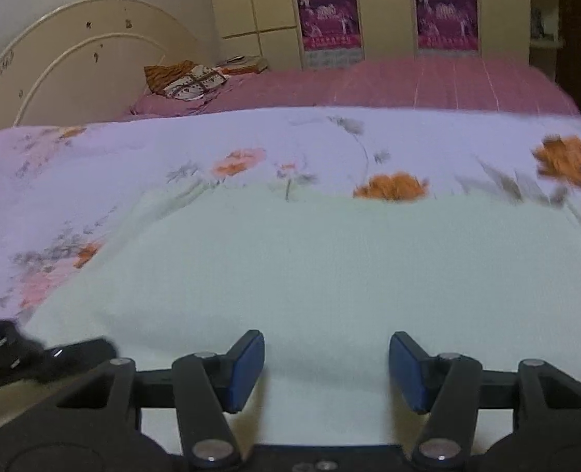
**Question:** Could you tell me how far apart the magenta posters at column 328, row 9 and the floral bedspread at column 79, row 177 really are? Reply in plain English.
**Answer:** The distance is about 2227 mm.

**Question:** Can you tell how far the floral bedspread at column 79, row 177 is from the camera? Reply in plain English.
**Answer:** 467 mm or so.

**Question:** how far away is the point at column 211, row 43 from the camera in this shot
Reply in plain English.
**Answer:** Looks like 2376 mm.

